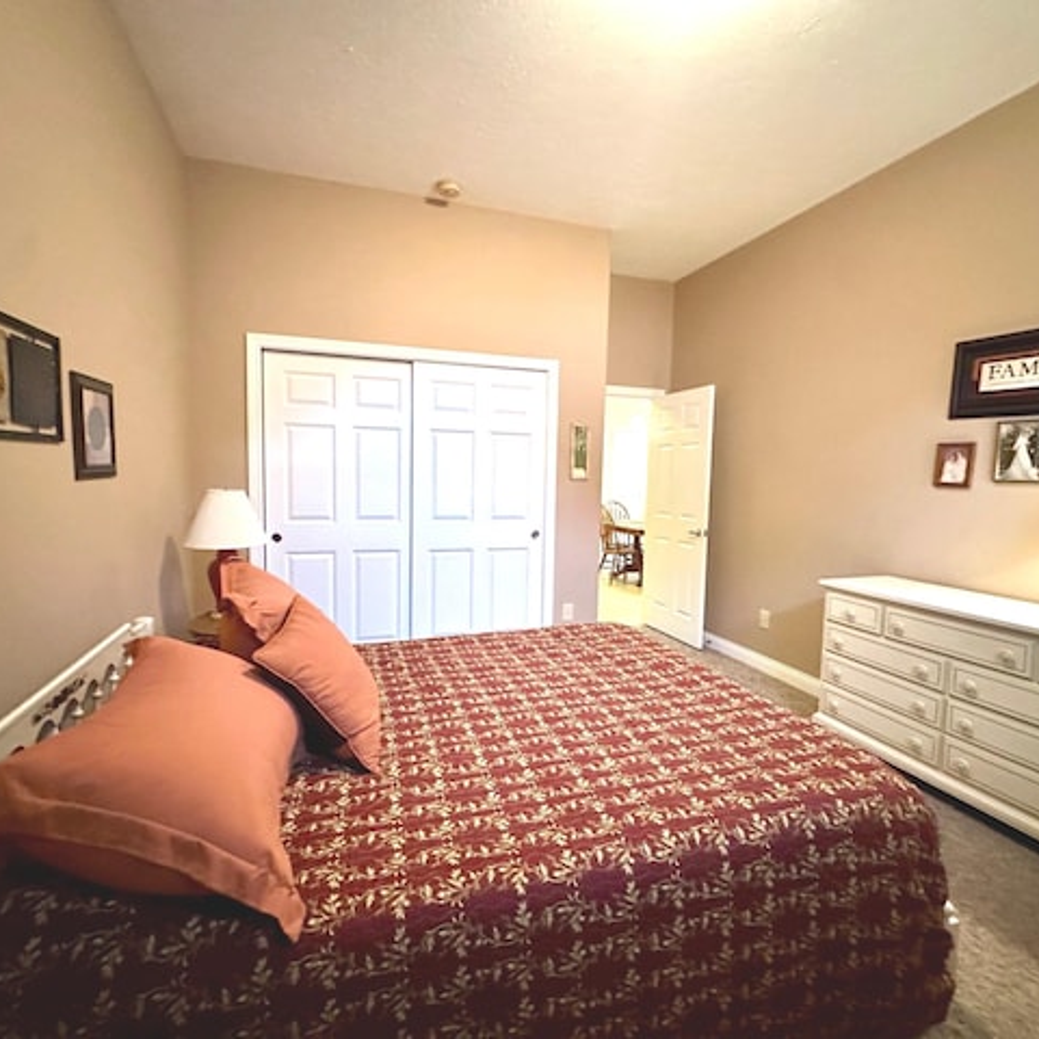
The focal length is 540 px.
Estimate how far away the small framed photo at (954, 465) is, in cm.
254.3
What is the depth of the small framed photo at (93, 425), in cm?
166.8
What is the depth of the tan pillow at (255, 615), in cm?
148.0
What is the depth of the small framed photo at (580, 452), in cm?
366.5
